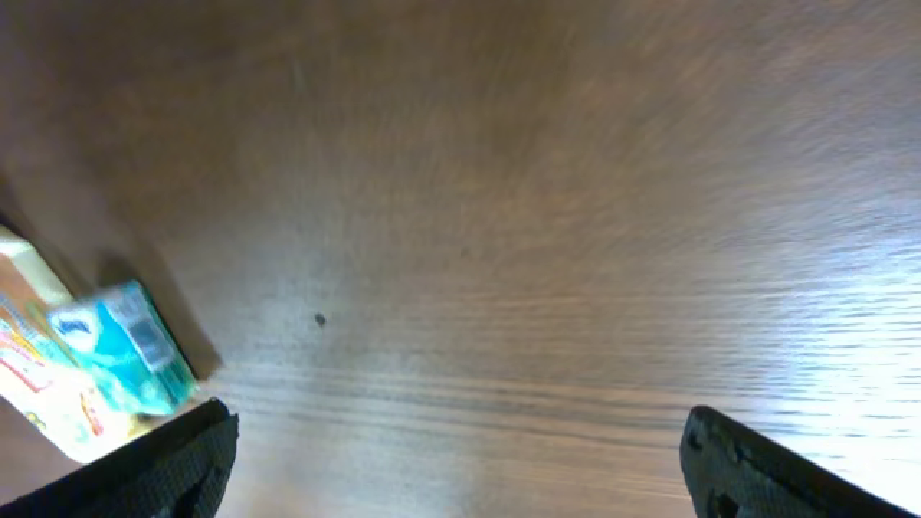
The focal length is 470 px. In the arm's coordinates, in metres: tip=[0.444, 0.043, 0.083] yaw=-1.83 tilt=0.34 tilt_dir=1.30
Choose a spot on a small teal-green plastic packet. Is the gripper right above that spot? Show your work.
Small teal-green plastic packet: pixel (110, 328)
Going straight down, the gripper lands at: (538, 261)
Error right in the picture ≈ -0.215 m
Error up in the picture ≈ -0.063 m
Picture right, in the arm's axes = (cos(yaw), sin(yaw)) = (cos(-1.83), sin(-1.83)) = (-0.256, -0.967)
Picture up, in the arm's axes = (-sin(yaw), cos(yaw)) = (0.967, -0.256)
Move = error right × picture right + error up × picture up = -0.215 × (-0.256, -0.967) + (-0.063) × (0.967, -0.256) = (-0.006, 0.224) m
Goal = tip + move = (0.444, 0.043) + (-0.006, 0.224) = (0.438, 0.267) m
Distance to move = √((-0.006)² + 0.224²) = 0.224 m
Lined up (within 0.02 m)? 0.224 ≥ 0.02, so no
